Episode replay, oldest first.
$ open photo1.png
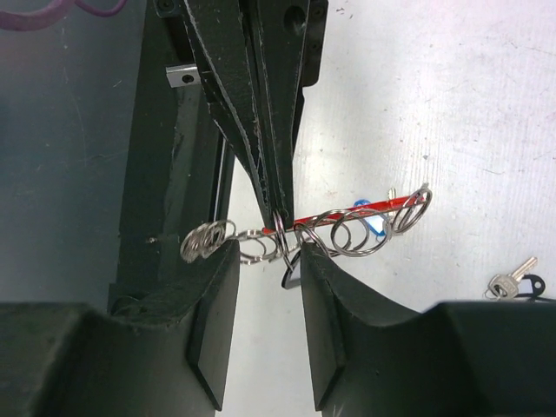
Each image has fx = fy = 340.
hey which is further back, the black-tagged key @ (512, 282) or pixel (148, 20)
pixel (148, 20)
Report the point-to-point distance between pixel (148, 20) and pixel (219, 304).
49 cm
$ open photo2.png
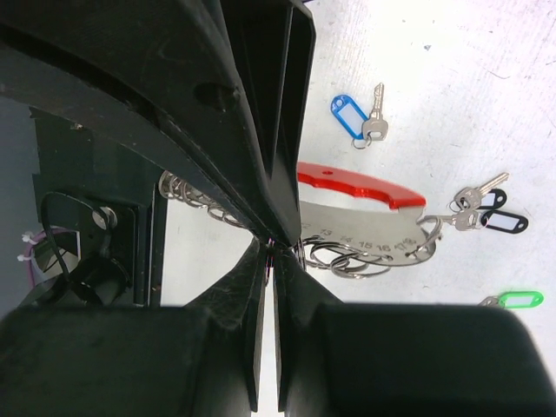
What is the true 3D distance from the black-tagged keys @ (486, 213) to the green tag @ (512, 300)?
12 cm
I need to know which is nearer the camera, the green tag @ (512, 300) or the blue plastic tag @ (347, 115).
the blue plastic tag
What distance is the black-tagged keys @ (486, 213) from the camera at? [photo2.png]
35 cm
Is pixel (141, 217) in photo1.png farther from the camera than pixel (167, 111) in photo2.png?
yes
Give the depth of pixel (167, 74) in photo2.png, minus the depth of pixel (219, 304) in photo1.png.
-4 cm
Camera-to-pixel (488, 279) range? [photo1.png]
35 cm
